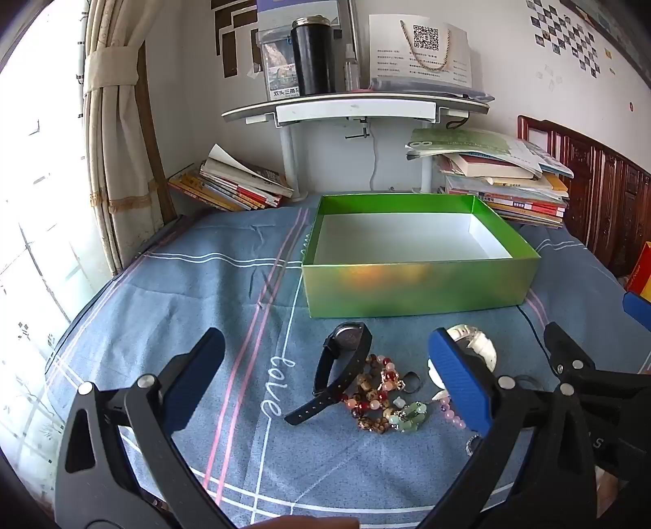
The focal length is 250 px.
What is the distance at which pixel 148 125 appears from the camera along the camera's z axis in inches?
16.58

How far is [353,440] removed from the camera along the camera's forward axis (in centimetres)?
15.8

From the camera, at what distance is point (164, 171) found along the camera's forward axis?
52.0 cm

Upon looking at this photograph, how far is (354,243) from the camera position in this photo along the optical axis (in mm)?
408

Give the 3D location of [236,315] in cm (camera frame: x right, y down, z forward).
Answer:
(-10.9, 7.1, 29.0)

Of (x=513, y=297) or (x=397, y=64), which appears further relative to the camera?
(x=397, y=64)

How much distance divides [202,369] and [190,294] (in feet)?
0.963

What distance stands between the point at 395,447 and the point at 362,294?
153 millimetres

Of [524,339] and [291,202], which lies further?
[291,202]

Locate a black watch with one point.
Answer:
[346,358]

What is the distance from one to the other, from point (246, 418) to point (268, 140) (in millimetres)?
647

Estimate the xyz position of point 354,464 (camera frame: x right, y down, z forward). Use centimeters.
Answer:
(2.2, 15.6, 14.1)

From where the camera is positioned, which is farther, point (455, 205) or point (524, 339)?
point (455, 205)

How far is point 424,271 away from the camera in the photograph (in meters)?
0.230

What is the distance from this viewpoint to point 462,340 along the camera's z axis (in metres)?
0.194

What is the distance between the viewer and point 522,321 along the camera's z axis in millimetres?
228

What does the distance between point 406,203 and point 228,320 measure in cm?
32.5

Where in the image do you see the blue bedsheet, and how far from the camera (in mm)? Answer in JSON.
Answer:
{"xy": [183, 285], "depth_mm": 353}

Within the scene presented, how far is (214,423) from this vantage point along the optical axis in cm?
17.2
